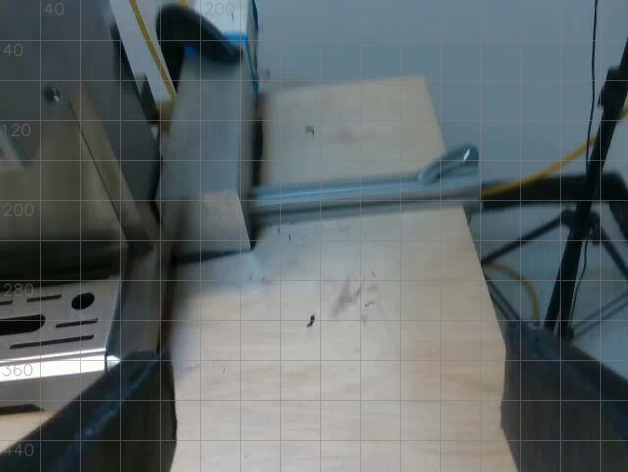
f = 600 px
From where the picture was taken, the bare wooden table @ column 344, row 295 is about 56.3 cm away.
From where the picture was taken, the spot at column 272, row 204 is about 62.4 cm away.
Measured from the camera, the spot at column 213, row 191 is 56.1 cm away.
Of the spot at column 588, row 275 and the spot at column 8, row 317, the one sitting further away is the spot at column 588, row 275.
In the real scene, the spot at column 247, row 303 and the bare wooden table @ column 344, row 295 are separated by 9.1 cm, point to point.
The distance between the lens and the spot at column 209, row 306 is 56.6 cm.
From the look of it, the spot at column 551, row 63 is 127.8 cm from the camera.
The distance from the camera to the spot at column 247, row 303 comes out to 56.6 cm.
